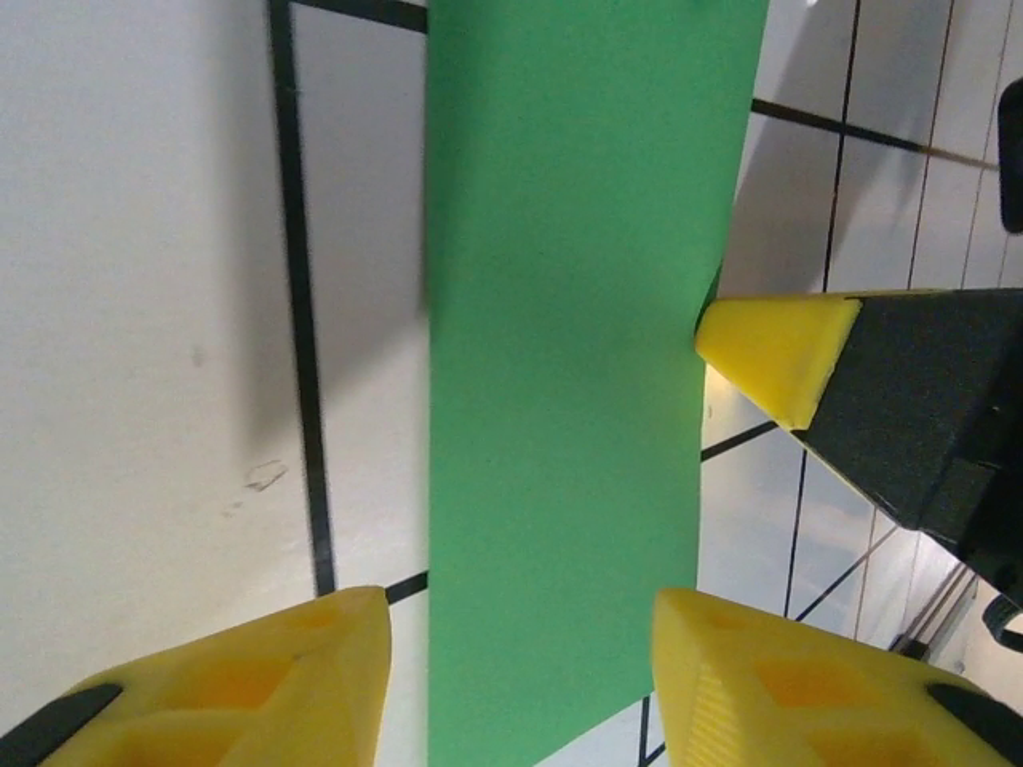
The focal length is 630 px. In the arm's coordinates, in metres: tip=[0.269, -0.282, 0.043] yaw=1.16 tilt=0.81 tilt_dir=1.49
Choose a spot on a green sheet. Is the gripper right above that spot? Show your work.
Green sheet: pixel (587, 119)
Where the gripper would land: (390, 543)
Gap right in the image ≈ 0.049 m
Gap up in the image ≈ 0.079 m
Image right, in the arm's axes = (cos(yaw), sin(yaw)) = (cos(1.16), sin(1.16)) = (0.399, 0.917)
Image up, in the arm's axes = (-sin(yaw), cos(yaw)) = (-0.917, 0.399)
Move = gap right * image right + gap up * image up = 0.049 * (0.399, 0.917) + 0.079 * (-0.917, 0.399) = (-0.053, 0.076) m
Target = tip + move = (0.269, -0.282) + (-0.053, 0.076) = (0.216, -0.206) m
Distance to move = sqrt((-0.053)^2 + 0.076^2) = 0.093 m
Lined up (within 0.02 m)? 0.093 >= 0.02, so no
